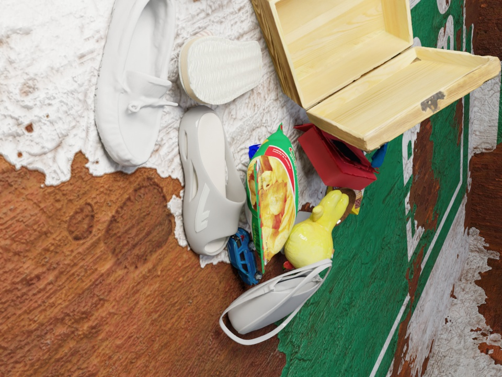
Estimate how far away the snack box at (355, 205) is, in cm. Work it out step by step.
Edge pixels: (325, 192), (362, 197)
Actual size across the view: about 9.9 cm
Size in pixels = sqrt((362 - 325)^2 + (197 - 192)^2) = 37 px
Focal length: about 480 px
Distance from the camera = focal length * actual size / size in pixels = 480 * 9.9 / 37 = 128.4 cm
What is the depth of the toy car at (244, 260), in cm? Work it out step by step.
Edge pixels: (238, 227), (254, 284)
Actual size across the view: about 11.4 cm
Size in pixels = sqrt((254 - 238)^2 + (284 - 227)^2) = 59 px
Distance from the camera = focal length * actual size / size in pixels = 480 * 11.4 / 59 = 92.7 cm
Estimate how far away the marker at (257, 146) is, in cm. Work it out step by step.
Edge pixels: (248, 152), (291, 148)
Actual size across the view: about 8.9 cm
Size in pixels = sqrt((291 - 248)^2 + (152 - 148)^2) = 43 px
Distance from the camera = focal length * actual size / size in pixels = 480 * 8.9 / 43 = 99.3 cm
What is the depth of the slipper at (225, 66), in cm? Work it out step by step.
Edge pixels: (178, 70), (262, 70)
Actual size across the view: about 13.7 cm
Size in pixels = 262 - 178 = 84 px
Distance from the camera = focal length * actual size / size in pixels = 480 * 13.7 / 84 = 78.3 cm
